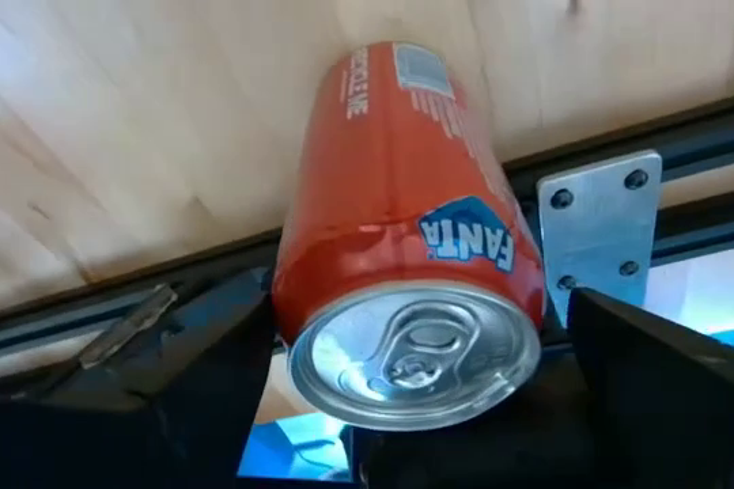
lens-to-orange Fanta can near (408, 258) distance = 8 centimetres.
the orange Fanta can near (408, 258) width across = 6 centimetres.
